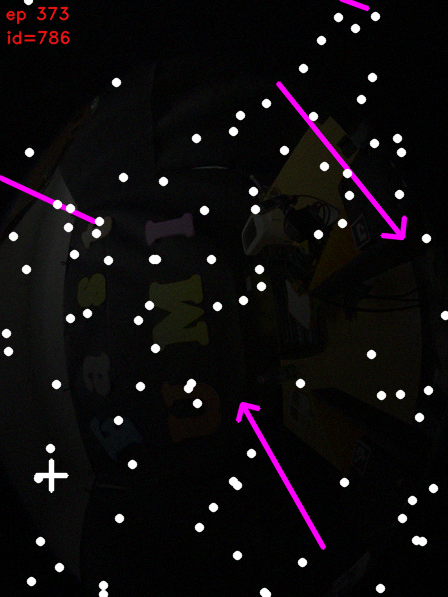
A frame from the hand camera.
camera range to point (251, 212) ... 1036mm
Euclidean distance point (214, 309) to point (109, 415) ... 788mm
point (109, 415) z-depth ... 681mm
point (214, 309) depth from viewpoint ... 893mm
